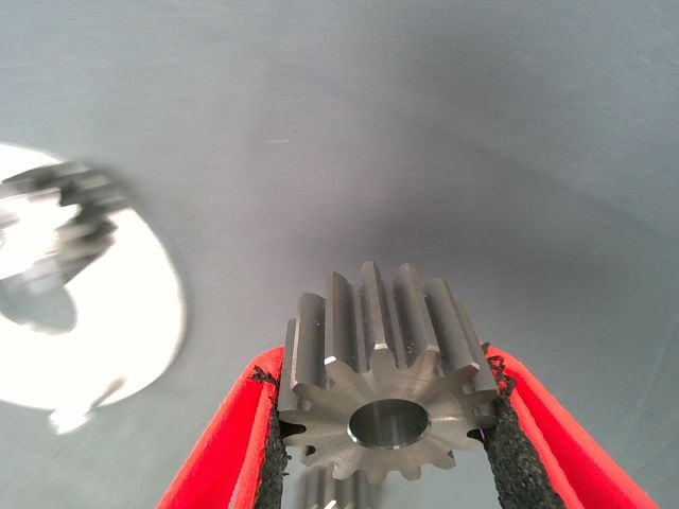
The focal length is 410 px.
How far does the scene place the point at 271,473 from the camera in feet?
0.232

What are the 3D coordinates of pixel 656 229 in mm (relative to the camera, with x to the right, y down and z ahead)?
(140, -9, 182)

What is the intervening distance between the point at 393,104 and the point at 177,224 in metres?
0.104

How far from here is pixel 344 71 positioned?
155mm

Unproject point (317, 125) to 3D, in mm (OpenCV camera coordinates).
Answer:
(-11, -49, 162)

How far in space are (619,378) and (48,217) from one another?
0.949ft

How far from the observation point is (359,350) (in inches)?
2.98

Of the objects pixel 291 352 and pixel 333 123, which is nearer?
pixel 291 352

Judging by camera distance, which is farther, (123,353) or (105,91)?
(123,353)

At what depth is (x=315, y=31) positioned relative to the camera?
150 mm

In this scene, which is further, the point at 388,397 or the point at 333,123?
the point at 333,123

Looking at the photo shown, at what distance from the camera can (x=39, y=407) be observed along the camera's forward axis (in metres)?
0.230

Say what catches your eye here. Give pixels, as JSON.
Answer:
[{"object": "smaller gear", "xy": [384, 398]}]

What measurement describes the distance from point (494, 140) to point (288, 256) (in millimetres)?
101

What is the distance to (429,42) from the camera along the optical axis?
0.152 m

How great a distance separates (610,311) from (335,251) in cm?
14.1

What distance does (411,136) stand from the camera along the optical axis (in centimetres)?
16.5

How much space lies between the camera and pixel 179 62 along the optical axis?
15.0cm
